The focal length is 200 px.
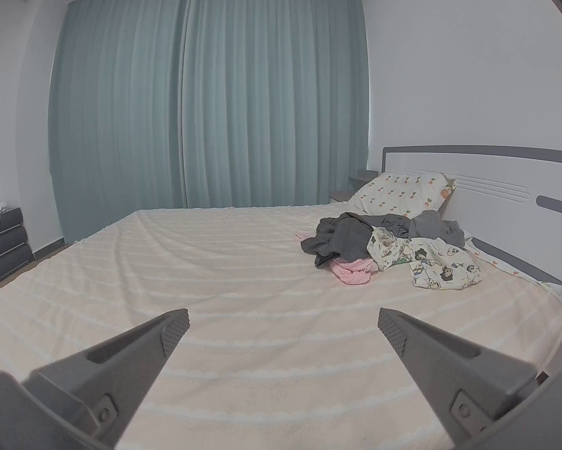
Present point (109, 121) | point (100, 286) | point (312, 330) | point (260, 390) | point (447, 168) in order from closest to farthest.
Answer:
1. point (260, 390)
2. point (312, 330)
3. point (100, 286)
4. point (447, 168)
5. point (109, 121)

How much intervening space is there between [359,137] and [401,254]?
1474 mm

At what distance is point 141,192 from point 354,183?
199.5 centimetres

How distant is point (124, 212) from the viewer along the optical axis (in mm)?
1641

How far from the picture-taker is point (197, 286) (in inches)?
21.52

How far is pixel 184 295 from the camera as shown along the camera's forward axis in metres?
0.503

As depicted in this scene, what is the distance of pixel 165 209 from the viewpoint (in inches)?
55.42

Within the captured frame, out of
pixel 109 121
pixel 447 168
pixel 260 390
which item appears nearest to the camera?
pixel 260 390

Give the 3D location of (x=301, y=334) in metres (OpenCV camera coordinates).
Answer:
(0.042, 0.228, 0.395)

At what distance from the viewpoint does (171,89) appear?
1.378 metres

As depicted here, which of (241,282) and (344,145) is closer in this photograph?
(241,282)

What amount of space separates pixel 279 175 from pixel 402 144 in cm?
102.3

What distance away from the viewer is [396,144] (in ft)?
4.399

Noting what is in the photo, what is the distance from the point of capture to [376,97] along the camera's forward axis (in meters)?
1.488

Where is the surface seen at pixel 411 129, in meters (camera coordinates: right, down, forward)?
(0.888, -0.632, 1.139)

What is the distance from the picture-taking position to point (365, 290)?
525 mm

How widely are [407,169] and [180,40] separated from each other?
7.077 feet

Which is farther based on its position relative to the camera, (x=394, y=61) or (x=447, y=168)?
(x=394, y=61)

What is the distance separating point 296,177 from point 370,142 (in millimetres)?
780

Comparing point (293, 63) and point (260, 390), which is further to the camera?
point (293, 63)

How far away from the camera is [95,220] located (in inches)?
64.15

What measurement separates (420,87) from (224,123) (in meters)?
1.488

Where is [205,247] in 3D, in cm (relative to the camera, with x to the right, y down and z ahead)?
(-31.3, 9.4, 81.2)
